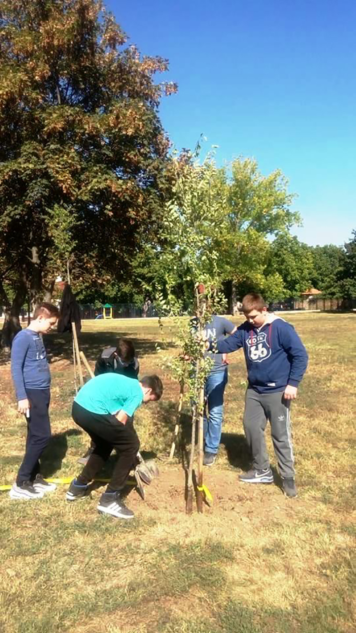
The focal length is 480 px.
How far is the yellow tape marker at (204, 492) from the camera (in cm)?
467.2
